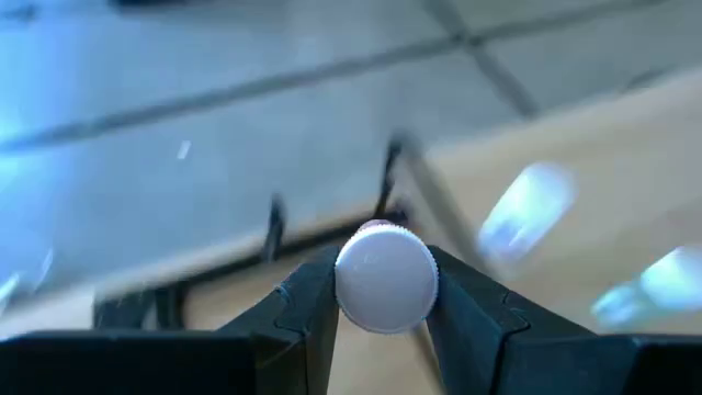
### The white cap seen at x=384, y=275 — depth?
3.6 inches

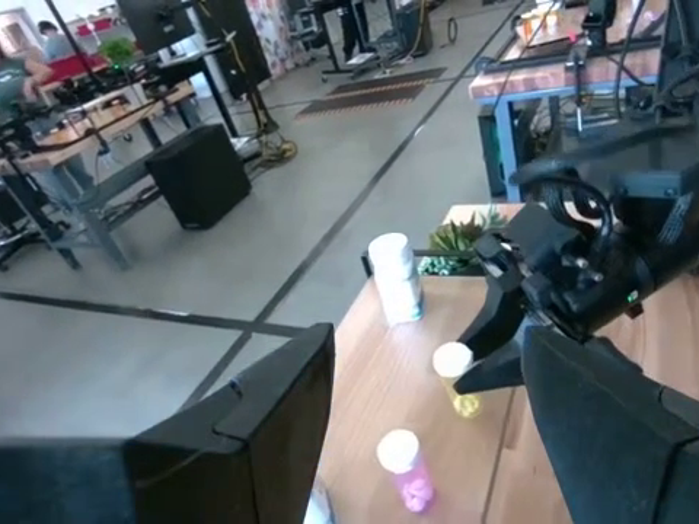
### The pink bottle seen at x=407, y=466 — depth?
11.4 inches

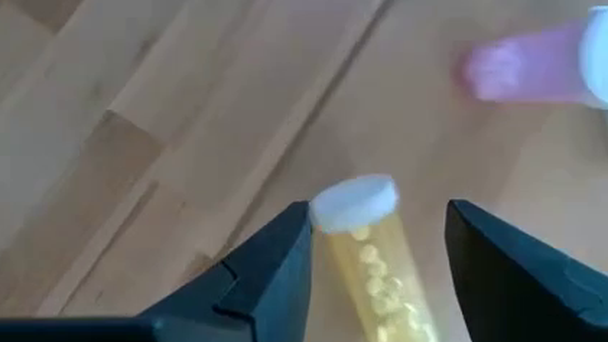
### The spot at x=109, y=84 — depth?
10.9 inches

